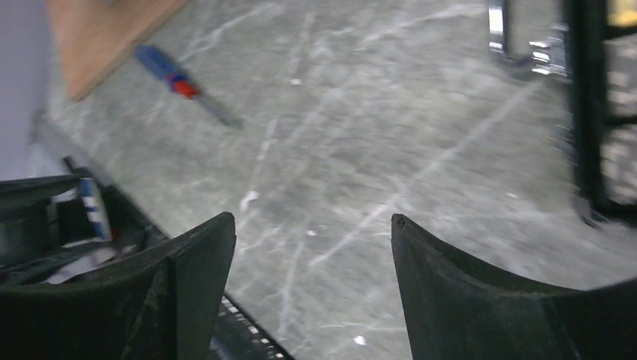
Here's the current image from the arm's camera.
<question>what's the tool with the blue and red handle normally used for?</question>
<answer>turning screws</answer>
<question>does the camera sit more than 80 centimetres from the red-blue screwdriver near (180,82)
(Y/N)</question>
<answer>N</answer>
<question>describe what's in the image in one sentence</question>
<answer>A blurry view from a gripper with two dark fingers over a grey marble-patterned surface, with a blue and red screwdriver, part of a wooden board, a black object at the left edge and a black frame on the right.</answer>
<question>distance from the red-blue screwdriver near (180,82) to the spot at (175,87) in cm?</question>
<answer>0.8 centimetres</answer>
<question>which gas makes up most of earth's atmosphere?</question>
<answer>nitrogen</answer>
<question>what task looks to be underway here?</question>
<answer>The open gripper is moving over the surface, but the exact task isn't clear.</answer>
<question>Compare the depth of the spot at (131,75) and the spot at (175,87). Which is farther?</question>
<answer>the spot at (131,75)</answer>
